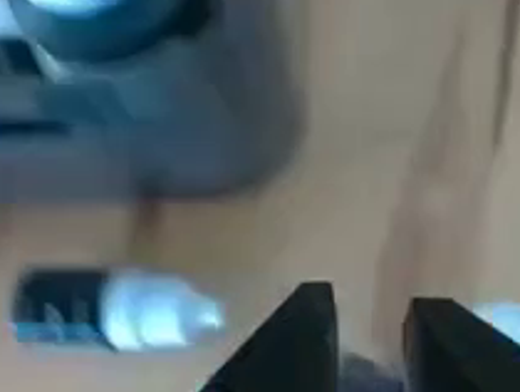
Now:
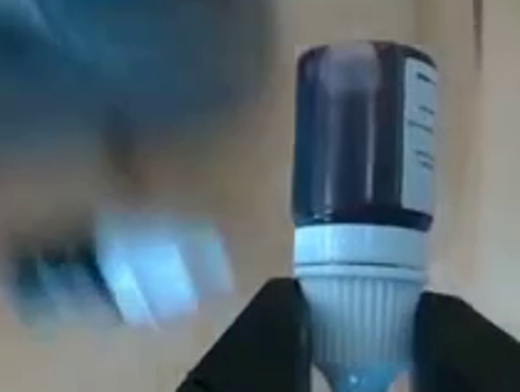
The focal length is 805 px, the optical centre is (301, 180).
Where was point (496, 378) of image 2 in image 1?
on the gripper
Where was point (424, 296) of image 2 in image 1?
on the gripper
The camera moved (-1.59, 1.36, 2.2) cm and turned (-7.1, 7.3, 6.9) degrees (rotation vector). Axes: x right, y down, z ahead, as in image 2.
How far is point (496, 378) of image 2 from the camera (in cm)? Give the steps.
Same point in image 1: it moves with the camera, so can't triangulate
Depth ≈ 7.8 cm
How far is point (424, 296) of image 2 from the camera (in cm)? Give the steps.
Same point in image 1: it moves with the camera, so can't triangulate
Depth ≈ 10.0 cm
